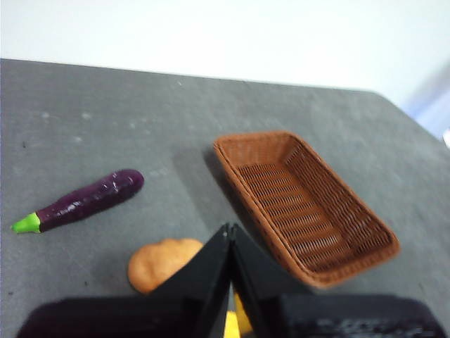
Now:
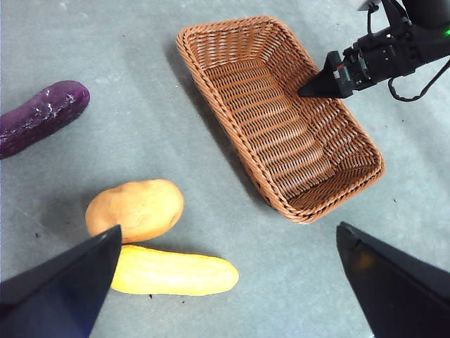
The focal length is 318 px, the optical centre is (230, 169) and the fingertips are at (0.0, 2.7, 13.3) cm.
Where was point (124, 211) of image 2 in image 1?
[160, 260]
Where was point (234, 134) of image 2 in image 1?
[260, 215]
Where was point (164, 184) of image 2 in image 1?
[194, 241]
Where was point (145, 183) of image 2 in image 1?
[179, 240]
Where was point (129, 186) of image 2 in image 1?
[167, 240]
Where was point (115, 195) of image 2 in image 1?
[155, 247]
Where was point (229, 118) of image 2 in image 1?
[256, 202]
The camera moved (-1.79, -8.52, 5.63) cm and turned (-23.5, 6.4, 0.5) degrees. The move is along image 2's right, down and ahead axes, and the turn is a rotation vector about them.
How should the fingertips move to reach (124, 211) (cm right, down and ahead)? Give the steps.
In image 1: (160, 260)
Lens distortion: small
Corrected for the turn = (160, 260) rotated by (23.5, -6.4, -0.5) degrees = (124, 128)
Shift in y = 128 − 211 = -83 px
Pixels from centre = 128 − 169 = -41 px
Depth = (focal length × move down − pixels from centre × move ahead) / shift = (318 × (-8.52) − (-41) × 5.63) / (-83) = (-2709.36 − (-230.83)) / (-83) = -2478.53 / (-83) = 29.9 cm
Right of the camera = (x − centre x) × depth / focal length = (124 − 230) × 29.9 / 318 = -10.0 cm
Down from the camera = (y − centre y) × depth / focal length = (211 − 169) × 29.9 / 318 = 3.9 cm
From the fingertips = (right, down, depth) − fingertips = (-10.0, 3.9, 29.9) − (0.0, 2.7, 13.3) = (-10.0, 1.2, 16.6) cm
Would the fingertips close on that exact spot? no
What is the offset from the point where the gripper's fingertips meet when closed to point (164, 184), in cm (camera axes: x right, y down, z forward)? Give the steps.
In image 1: (194, 241)
Lens distortion: small
Corrected for the turn = (194, 241) rotated by (23.5, -6.4, -0.5) degrees = (157, 109)
Shift in y = 109 − 184 = -75 px
Pixels from centre = 109 − 169 = -60 px
Depth = (focal length × move down − pixels from centre × move ahead) / shift = (318 × (-8.52) − (-60) × 5.63) / (-75) = (-2709.36 − (-337.8)) / (-75) = -2371.56 / (-75) = 31.6 cm
Right of the camera = (x − centre x) × depth / focal length = (164 − 230) × 31.6 / 318 = -6.6 cm
Down from the camera = (y − centre y) × depth / focal length = (184 − 169) × 31.6 / 318 = 1.5 cm
From the fingertips = (right, down, depth) − fingertips = (-6.6, 1.5, 31.6) − (0.0, 2.7, 13.3) = (-6.6, -1.2, 18.3) cm
Would the fingertips close on that exact spot? no
